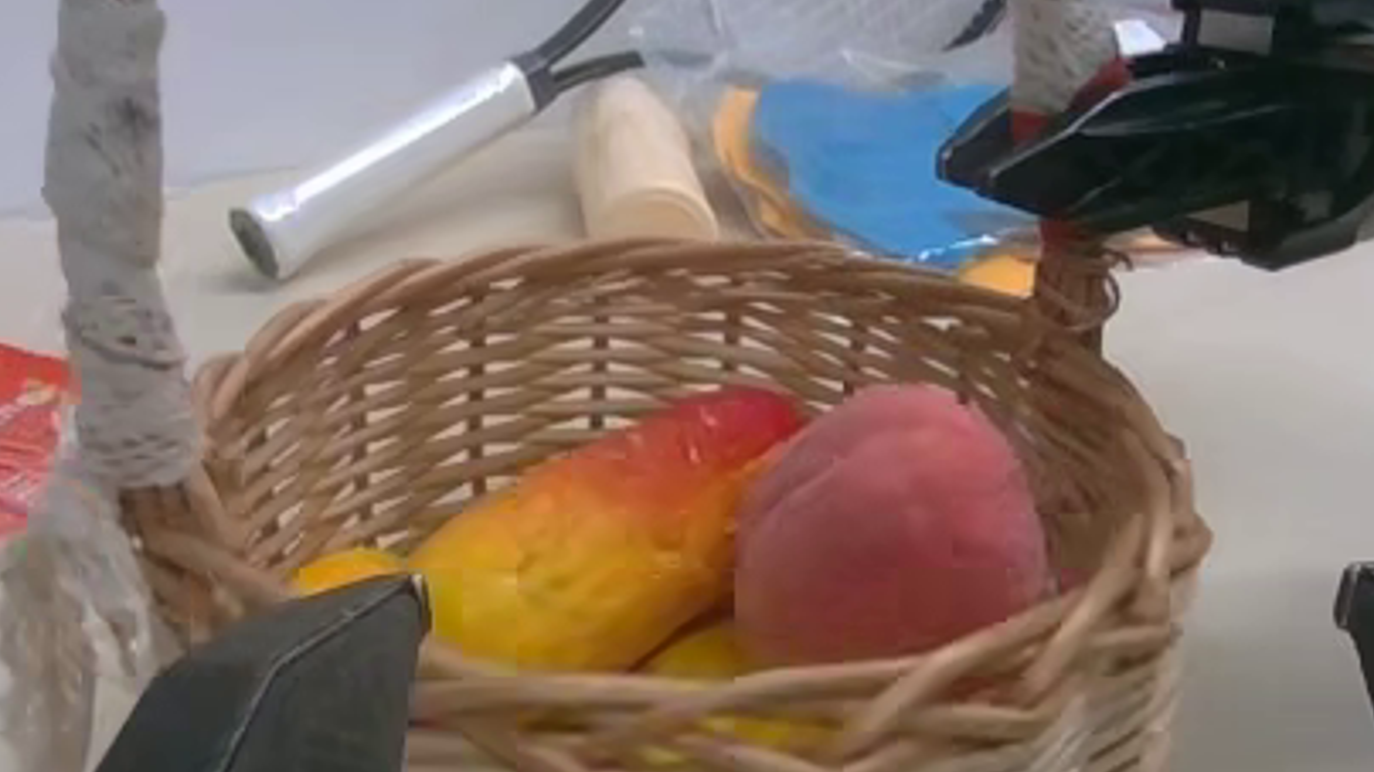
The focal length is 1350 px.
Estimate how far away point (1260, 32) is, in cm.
28.8
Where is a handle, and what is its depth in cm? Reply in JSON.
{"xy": [300, 222], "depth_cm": 58.4}
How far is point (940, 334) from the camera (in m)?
0.328
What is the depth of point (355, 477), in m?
0.316
